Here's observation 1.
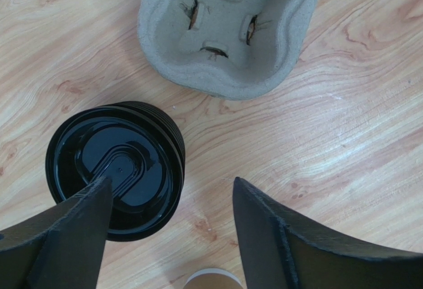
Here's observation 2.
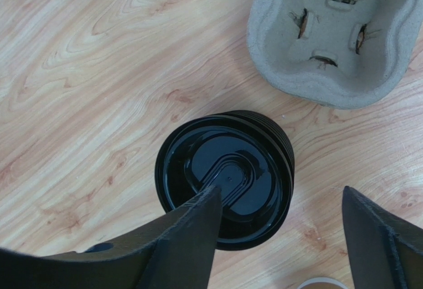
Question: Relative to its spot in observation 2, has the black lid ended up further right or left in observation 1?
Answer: left

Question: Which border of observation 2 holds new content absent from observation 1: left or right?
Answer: left

